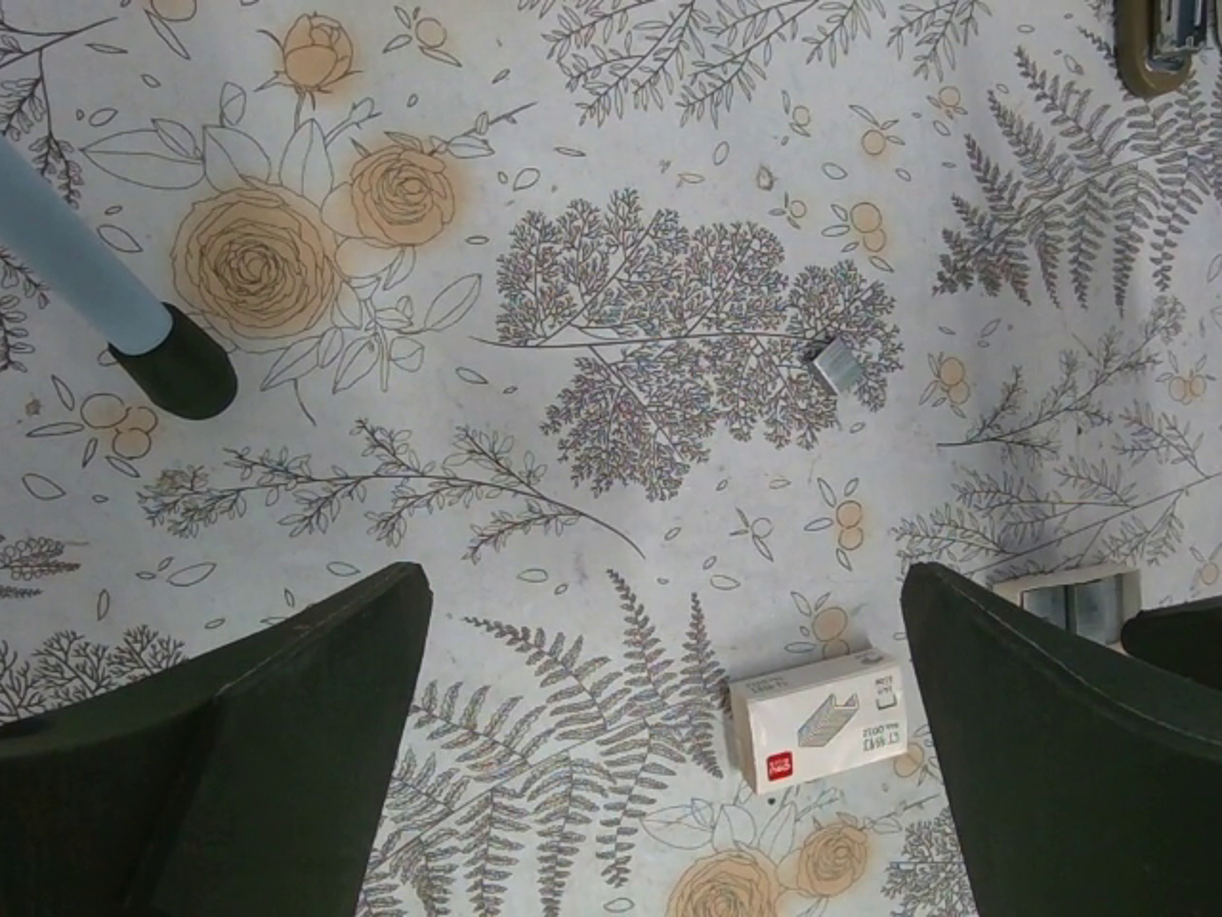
Question: What's the small white box at (821, 715)'s width in mm?
Answer: Around 34 millimetres.

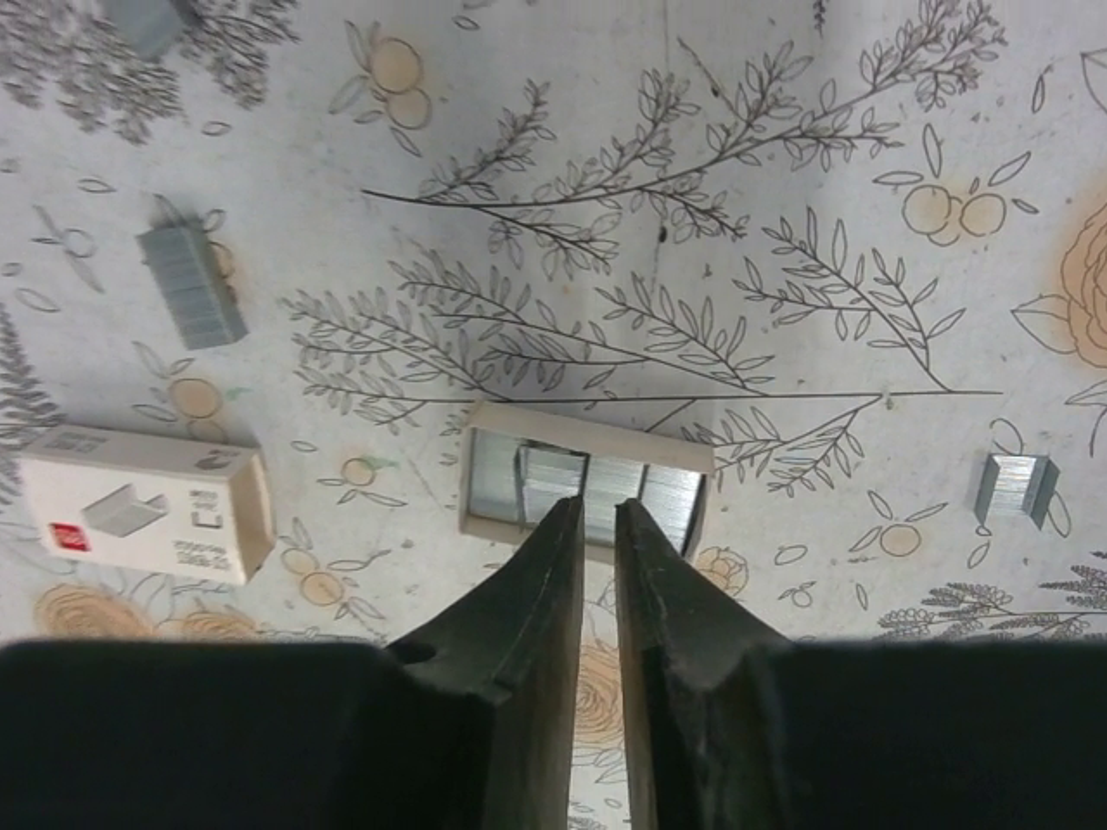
Question: What's the printed white box at (149, 502)'s width in mm?
Answer: Around 34 millimetres.

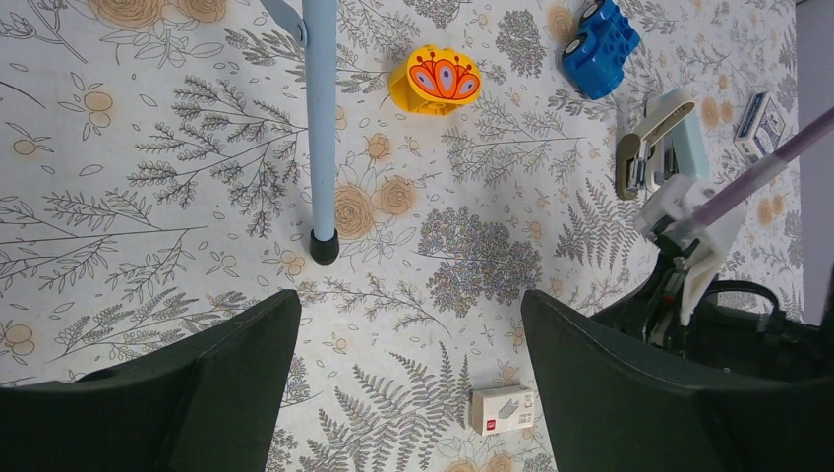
Question: What's the box at (502, 405)'s width in mm?
Answer: Around 35 millimetres.

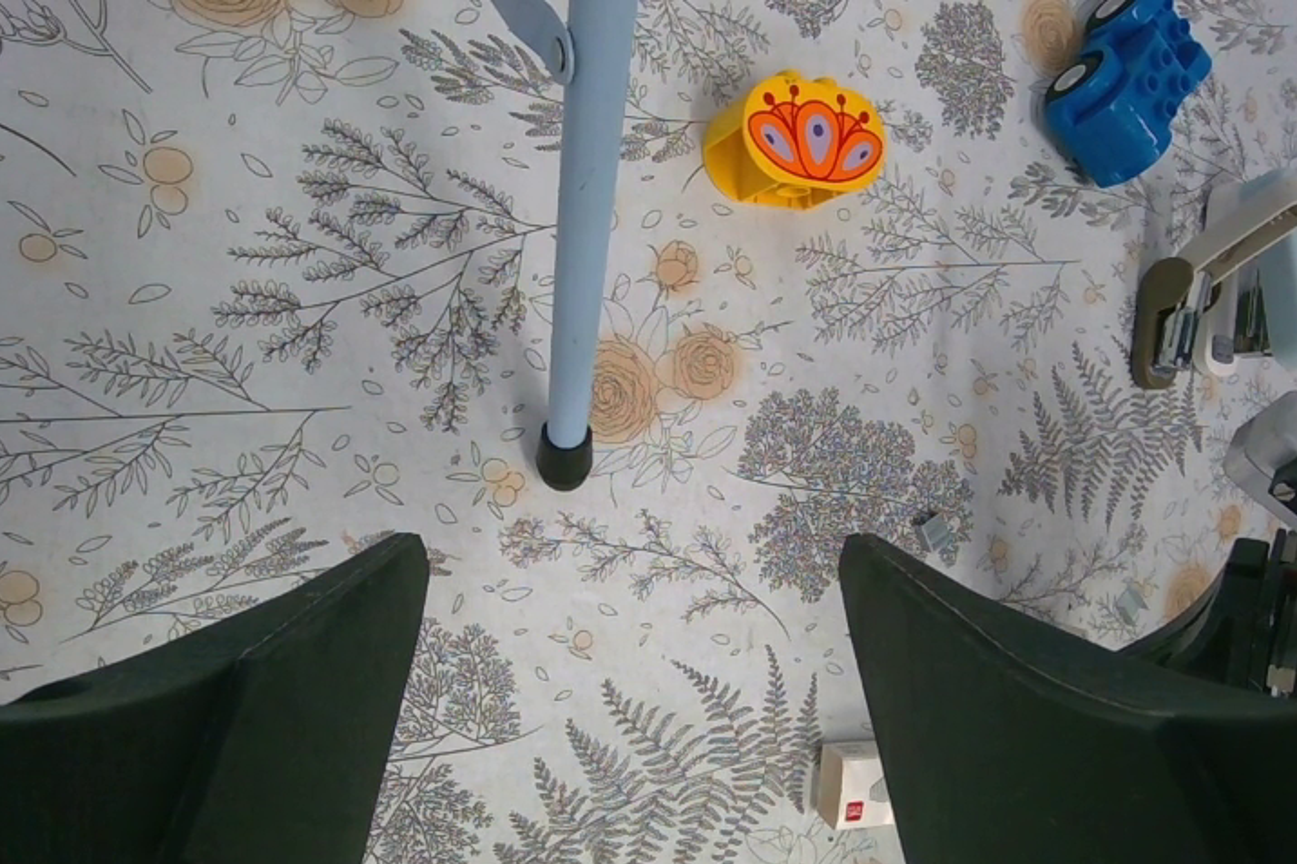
Question: What's the orange flower block's width in mm?
Answer: Around 67 millimetres.

